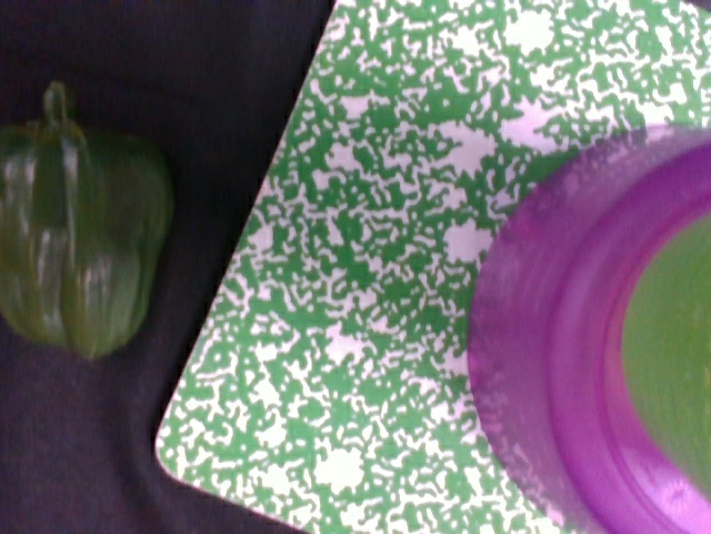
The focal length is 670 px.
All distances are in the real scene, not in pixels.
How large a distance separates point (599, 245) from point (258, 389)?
0.098 meters

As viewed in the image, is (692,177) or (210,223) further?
(210,223)

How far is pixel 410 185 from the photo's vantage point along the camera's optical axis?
0.188m

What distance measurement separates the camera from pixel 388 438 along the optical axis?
188 millimetres

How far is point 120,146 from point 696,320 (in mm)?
129

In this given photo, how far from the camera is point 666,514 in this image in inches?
5.50

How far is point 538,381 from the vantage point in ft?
0.491

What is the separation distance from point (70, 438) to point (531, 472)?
5.06 inches

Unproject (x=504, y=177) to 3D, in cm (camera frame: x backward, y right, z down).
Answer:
(-18.7, 4.1, -2.5)

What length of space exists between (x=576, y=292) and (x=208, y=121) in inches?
4.42

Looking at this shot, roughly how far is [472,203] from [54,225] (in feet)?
0.349

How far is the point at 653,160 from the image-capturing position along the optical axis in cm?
15.1

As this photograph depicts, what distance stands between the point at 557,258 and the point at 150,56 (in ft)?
0.414

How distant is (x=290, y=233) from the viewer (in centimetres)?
18.8

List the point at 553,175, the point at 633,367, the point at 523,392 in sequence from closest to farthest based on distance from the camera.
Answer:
the point at 633,367 < the point at 523,392 < the point at 553,175

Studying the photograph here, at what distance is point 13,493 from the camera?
196 mm

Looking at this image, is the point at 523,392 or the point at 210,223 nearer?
the point at 523,392

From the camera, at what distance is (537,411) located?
0.151m

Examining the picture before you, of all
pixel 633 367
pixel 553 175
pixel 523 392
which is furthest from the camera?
pixel 553 175

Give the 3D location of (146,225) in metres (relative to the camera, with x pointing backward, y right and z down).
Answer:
(-0.167, -0.052, -0.011)

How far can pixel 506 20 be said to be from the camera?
0.616ft

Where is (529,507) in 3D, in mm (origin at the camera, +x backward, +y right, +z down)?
(-187, 47, 66)
